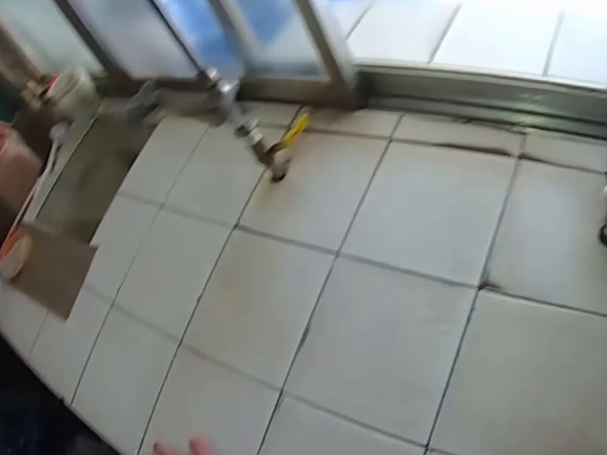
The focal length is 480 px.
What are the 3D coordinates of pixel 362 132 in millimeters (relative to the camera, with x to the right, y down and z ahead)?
(92, -153, 767)

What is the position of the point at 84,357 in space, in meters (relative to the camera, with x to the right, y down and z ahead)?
(-0.424, 0.230, 0.811)

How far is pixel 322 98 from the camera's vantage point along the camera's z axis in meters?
0.806

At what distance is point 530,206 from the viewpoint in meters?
0.569

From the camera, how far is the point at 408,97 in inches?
30.80

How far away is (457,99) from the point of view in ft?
2.402

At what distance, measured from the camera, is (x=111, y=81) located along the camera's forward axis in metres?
1.183

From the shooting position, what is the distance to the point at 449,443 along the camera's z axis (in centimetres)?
47.9

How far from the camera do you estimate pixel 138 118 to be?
108.8 centimetres

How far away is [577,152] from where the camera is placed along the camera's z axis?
22.82 inches

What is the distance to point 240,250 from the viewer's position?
0.751m

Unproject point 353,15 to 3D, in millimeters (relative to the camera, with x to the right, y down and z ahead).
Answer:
(181, -956, 2042)
